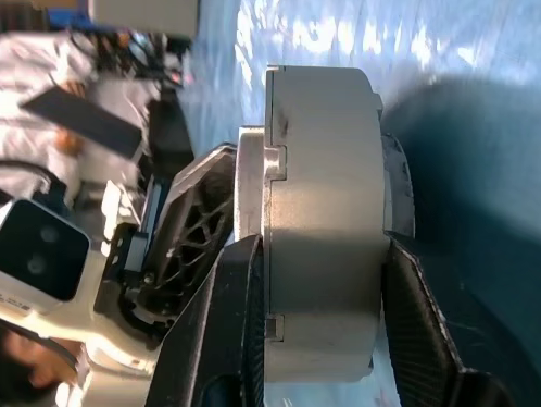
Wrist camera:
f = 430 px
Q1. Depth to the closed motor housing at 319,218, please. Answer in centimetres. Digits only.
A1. 8.6

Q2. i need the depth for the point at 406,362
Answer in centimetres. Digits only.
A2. 7.6

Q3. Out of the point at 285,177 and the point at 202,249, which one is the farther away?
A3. point at 202,249

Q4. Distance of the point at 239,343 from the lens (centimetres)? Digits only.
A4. 6.3

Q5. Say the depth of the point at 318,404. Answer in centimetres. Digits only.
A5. 18.9

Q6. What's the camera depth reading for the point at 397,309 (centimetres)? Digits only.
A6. 8.1

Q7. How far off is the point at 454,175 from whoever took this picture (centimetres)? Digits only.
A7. 11.1

